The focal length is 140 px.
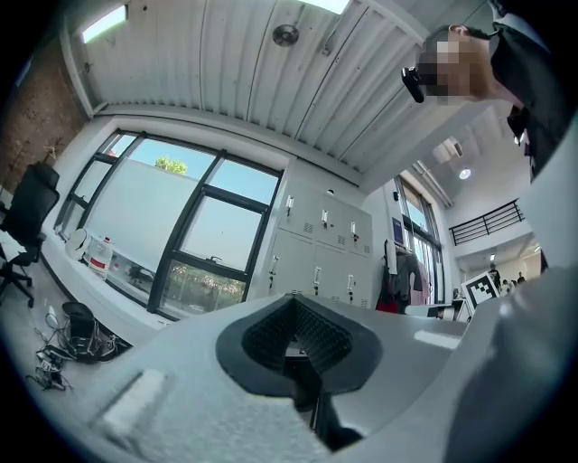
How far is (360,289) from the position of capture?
0.91 metres

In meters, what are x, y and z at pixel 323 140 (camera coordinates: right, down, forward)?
(0.440, -1.174, 1.659)

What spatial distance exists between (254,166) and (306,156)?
2.463 ft

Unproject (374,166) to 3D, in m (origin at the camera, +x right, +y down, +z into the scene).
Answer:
(1.237, -0.892, 1.761)

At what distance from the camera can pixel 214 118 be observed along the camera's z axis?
1394mm

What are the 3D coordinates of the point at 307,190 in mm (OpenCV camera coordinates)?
(123, -279, 1025)

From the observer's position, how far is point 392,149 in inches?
56.72

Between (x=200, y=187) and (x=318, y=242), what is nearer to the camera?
(x=318, y=242)

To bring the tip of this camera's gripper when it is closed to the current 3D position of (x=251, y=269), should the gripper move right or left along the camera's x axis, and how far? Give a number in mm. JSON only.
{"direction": "left", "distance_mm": 424}

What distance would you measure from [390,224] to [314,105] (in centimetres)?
212.9

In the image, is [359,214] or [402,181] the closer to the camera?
[359,214]

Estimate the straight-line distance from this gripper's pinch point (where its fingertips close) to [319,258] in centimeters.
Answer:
80.1

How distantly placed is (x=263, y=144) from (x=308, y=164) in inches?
26.51

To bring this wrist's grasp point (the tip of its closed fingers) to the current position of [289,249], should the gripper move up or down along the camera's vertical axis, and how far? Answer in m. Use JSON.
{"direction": "down", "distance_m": 0.085}

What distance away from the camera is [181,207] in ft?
4.26

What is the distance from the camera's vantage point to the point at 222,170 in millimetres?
1670

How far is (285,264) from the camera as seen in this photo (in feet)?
2.57

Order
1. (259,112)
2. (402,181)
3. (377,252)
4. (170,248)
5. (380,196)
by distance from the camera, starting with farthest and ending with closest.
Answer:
1. (402,181)
2. (380,196)
3. (377,252)
4. (259,112)
5. (170,248)

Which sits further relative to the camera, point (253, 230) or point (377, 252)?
point (377, 252)

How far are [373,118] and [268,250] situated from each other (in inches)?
71.65

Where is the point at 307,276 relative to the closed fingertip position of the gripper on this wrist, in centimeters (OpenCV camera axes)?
(9.0, 25.3, 69.5)

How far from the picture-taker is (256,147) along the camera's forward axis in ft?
5.26

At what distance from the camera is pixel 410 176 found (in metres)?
3.56

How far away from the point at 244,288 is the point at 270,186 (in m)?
1.31

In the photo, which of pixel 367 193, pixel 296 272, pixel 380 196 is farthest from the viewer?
pixel 380 196

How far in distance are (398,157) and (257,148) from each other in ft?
5.95

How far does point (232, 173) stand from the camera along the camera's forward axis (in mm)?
1710
